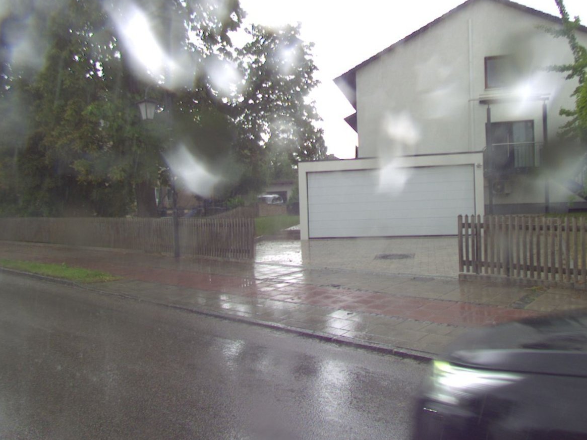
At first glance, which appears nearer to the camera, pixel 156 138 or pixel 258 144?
pixel 156 138

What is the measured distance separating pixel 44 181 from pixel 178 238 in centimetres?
985

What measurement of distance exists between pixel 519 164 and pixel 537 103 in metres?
2.53

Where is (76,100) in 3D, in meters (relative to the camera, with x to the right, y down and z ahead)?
(-7.52, -4.07, 17.80)

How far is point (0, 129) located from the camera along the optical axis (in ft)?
66.8

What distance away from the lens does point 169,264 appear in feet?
47.5

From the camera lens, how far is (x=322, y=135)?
1975 centimetres

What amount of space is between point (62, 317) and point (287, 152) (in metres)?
11.6

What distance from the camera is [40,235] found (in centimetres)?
2060

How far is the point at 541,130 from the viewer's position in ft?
67.3

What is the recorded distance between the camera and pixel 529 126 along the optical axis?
20708mm

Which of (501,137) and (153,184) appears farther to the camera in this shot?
(501,137)

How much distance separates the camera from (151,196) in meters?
19.1

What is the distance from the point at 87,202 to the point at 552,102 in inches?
801

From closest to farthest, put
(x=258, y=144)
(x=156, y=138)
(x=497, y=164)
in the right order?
(x=156, y=138), (x=258, y=144), (x=497, y=164)

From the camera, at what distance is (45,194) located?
20.8 meters

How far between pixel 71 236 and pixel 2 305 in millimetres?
10352

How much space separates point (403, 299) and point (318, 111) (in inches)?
386

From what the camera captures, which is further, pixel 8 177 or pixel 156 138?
pixel 8 177

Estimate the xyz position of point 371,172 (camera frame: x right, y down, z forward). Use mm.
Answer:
(2599, -1543, 16493)

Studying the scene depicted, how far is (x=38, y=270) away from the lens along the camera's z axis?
12.5m

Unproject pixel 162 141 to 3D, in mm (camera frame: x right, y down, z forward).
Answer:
(-4401, -2576, 17188)

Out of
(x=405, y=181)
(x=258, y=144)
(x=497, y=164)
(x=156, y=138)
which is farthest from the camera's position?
(x=497, y=164)
